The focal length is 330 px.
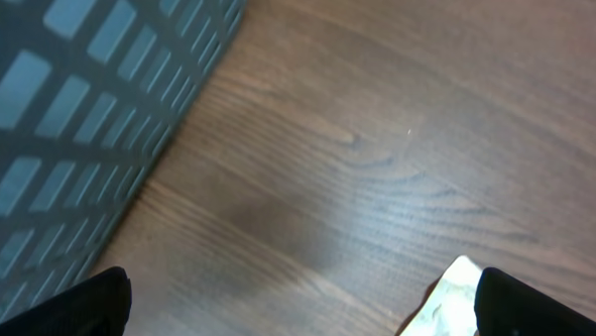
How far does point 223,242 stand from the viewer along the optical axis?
28.7 centimetres

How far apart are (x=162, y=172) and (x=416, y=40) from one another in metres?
0.261

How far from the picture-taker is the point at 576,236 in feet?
0.945

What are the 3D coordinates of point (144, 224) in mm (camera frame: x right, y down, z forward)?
(-135, 50, 288)

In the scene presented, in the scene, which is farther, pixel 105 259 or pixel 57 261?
pixel 105 259

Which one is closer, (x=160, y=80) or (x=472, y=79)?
(x=160, y=80)

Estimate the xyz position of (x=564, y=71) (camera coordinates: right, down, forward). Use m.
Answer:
(0.248, -0.090, 0.302)

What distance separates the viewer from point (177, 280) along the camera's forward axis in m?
0.284

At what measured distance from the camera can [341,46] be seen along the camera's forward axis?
0.303 metres

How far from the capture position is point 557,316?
0.200 feet

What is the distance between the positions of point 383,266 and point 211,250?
152mm

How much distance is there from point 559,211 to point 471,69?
0.493 feet

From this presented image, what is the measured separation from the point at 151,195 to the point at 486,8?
0.354 meters

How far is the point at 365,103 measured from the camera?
0.979 feet

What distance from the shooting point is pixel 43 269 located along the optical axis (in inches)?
7.27

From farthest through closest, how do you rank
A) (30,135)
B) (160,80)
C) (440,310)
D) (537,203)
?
(537,203)
(440,310)
(160,80)
(30,135)

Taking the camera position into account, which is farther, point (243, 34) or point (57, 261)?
point (243, 34)

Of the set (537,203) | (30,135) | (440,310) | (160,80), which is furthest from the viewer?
(537,203)

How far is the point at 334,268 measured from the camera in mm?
285

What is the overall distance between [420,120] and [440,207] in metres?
0.080

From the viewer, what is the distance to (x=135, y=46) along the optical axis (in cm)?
15.0

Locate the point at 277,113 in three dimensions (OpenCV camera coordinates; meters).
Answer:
(-0.018, -0.049, 0.297)

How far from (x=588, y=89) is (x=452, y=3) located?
148 millimetres
